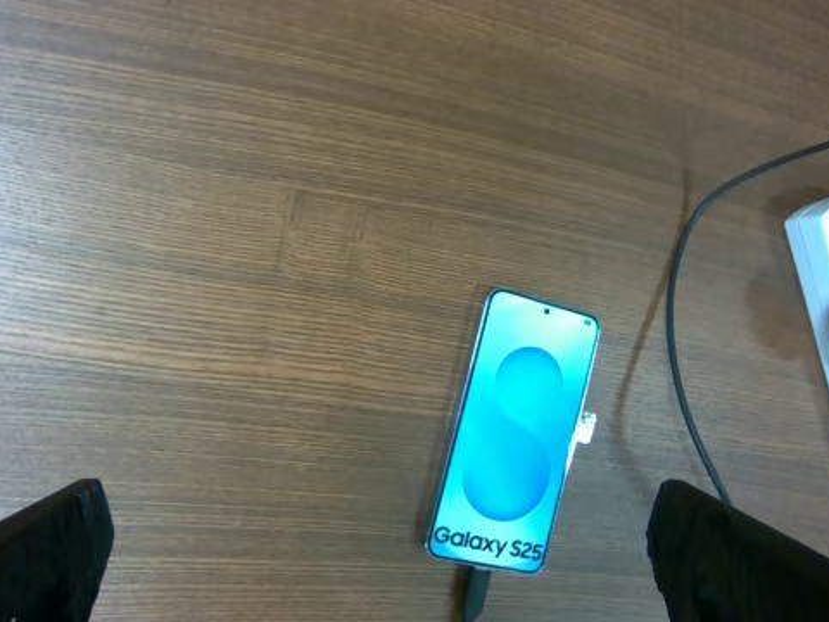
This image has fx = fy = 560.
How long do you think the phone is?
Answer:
around 144 millimeters
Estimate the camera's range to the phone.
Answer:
around 302 millimeters
